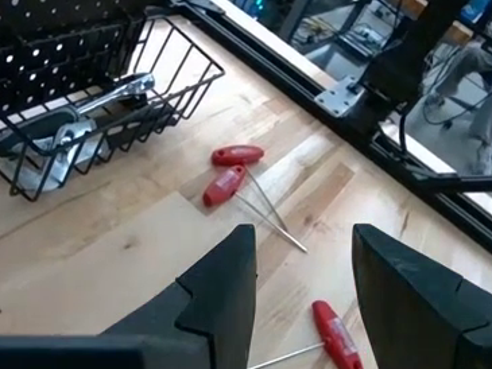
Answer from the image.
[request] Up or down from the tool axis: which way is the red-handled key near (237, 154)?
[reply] down
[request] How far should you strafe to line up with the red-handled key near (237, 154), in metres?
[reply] 0.050 m to the left
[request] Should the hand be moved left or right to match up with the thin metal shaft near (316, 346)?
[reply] right
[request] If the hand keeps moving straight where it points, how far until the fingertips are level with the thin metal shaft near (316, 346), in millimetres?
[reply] 223 mm
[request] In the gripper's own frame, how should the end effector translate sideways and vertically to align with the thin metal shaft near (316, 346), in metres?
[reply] 0.031 m to the right; 0.231 m down
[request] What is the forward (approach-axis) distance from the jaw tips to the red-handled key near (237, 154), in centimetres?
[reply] 40.4 cm
